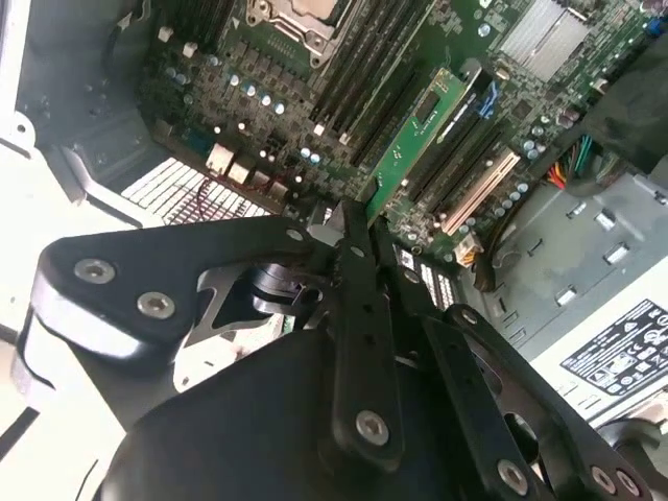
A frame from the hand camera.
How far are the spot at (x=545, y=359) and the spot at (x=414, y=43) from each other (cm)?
23.7 cm
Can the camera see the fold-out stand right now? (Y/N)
N
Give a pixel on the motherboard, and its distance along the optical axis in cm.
(x=262, y=95), 33.4 cm
